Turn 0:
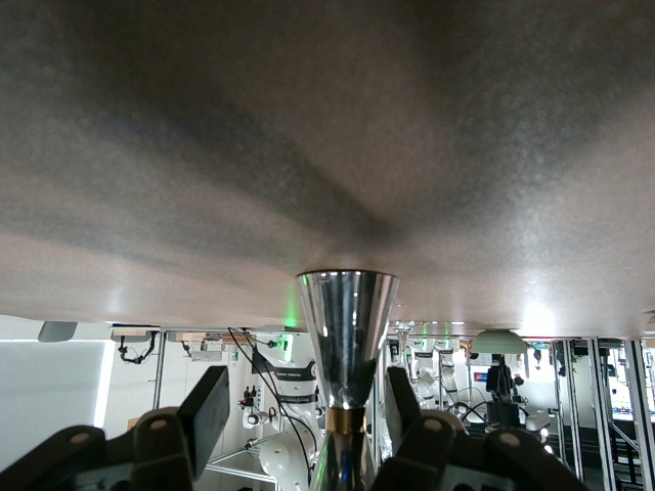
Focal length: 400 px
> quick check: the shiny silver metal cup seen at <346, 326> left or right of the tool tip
right
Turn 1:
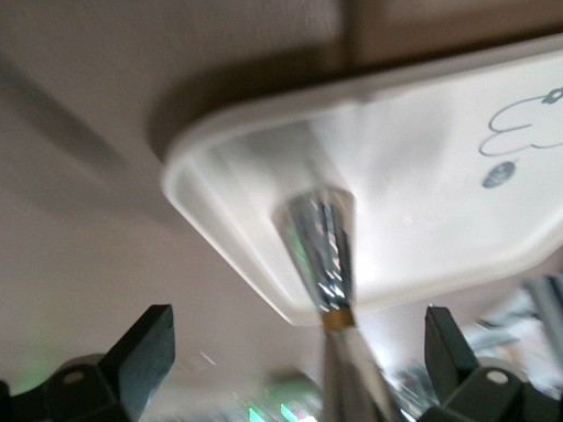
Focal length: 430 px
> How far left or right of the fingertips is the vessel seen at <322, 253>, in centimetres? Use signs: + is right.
0.9
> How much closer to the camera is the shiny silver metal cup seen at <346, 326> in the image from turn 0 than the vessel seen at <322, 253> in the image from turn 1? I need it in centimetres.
3.8
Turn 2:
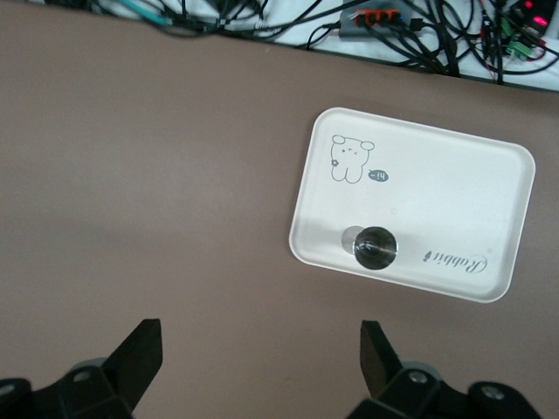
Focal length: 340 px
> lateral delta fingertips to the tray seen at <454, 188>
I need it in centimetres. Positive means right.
25.2
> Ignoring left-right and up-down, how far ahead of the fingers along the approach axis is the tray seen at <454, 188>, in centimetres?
31.6
